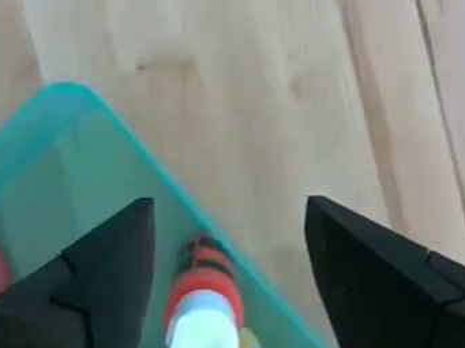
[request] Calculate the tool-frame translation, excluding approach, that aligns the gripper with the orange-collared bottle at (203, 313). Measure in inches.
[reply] Left 0.3 in / down 2.3 in.
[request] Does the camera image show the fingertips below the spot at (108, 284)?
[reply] No.
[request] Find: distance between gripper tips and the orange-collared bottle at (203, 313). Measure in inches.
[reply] 2.7 in.
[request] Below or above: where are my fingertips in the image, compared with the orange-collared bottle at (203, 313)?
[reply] Above.
